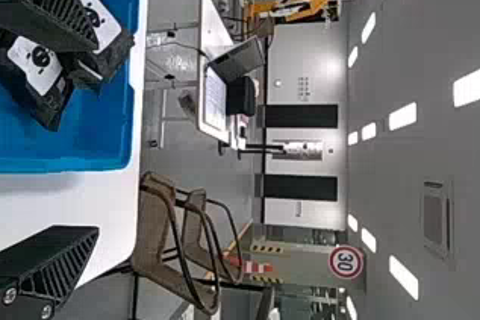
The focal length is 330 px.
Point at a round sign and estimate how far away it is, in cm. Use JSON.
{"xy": [347, 257], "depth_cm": 456.2}
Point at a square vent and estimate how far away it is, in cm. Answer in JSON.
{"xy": [438, 203], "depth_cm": 373.8}
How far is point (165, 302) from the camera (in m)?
2.791
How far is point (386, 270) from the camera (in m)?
5.633
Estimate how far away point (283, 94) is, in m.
8.572
